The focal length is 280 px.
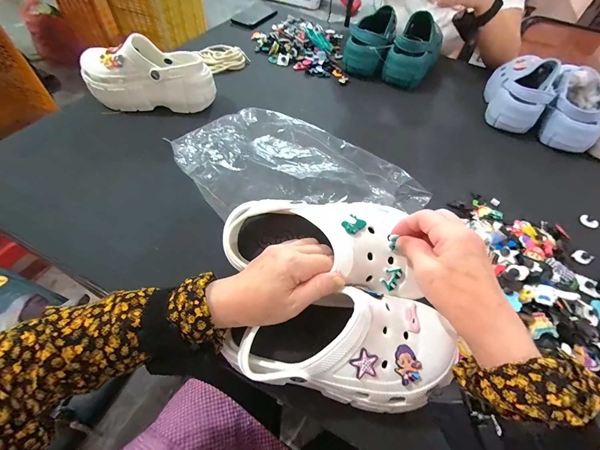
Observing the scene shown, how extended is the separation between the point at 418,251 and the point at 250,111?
1.103 ft

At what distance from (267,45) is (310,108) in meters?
0.29

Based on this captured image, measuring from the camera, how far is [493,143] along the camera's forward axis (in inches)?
24.14

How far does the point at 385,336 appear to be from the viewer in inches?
10.72

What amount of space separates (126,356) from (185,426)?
0.31 meters

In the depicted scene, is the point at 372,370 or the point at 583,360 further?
the point at 583,360

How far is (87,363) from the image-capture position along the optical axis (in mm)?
237

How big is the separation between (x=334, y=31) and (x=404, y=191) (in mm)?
696

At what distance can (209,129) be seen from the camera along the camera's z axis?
43.4cm

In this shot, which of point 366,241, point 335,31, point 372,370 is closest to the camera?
point 372,370

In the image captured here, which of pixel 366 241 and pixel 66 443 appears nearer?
pixel 366 241

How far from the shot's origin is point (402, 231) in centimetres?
29.0

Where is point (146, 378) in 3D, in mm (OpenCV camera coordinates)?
(-523, 524, 966)

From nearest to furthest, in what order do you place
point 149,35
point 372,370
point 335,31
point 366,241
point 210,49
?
point 372,370
point 366,241
point 210,49
point 335,31
point 149,35

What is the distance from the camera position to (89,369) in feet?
0.79

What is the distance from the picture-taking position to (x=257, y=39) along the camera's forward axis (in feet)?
2.60

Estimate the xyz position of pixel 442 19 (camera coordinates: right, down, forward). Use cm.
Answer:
(44.2, -63.6, 88.2)

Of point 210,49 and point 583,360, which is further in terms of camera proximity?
point 210,49

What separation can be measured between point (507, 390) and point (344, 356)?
0.12 meters

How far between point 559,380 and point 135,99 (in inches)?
27.58

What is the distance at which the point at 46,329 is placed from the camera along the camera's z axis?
23.9 centimetres

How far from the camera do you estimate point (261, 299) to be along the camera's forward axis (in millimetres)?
250

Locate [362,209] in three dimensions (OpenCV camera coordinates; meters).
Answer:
(0.075, -0.019, 0.340)
